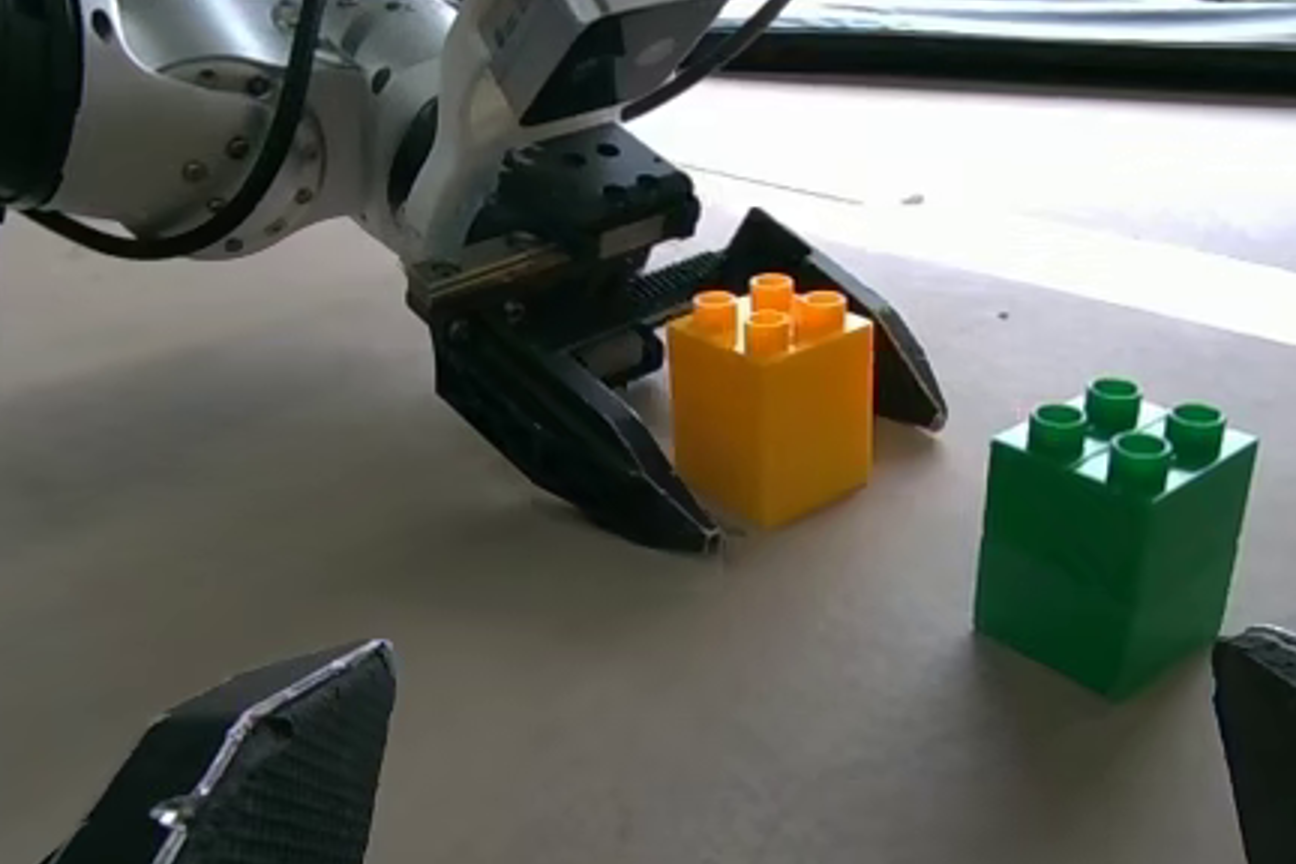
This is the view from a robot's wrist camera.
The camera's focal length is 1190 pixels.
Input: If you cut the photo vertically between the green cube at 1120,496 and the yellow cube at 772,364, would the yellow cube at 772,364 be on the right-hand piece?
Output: no
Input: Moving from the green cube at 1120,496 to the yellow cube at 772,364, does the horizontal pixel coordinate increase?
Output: no
